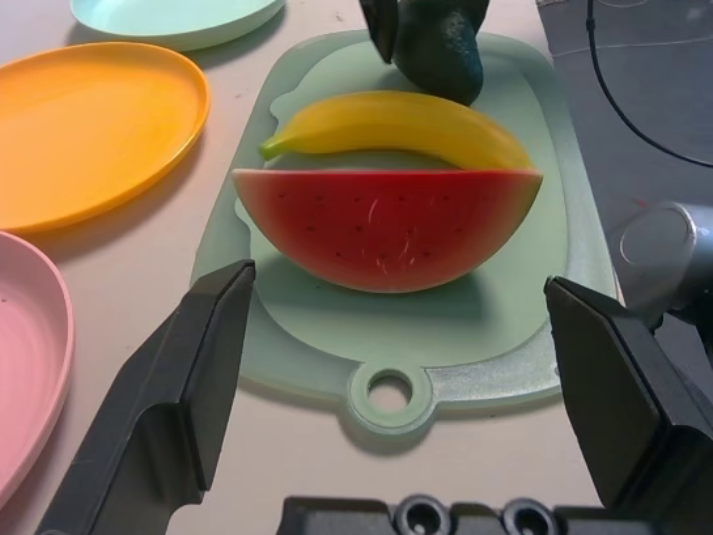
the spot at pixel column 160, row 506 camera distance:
8.4 cm
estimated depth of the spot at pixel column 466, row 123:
30.6 cm
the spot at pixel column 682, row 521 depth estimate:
8.0 cm
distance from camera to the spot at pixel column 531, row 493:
19.2 cm
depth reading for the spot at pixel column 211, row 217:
29.6 cm
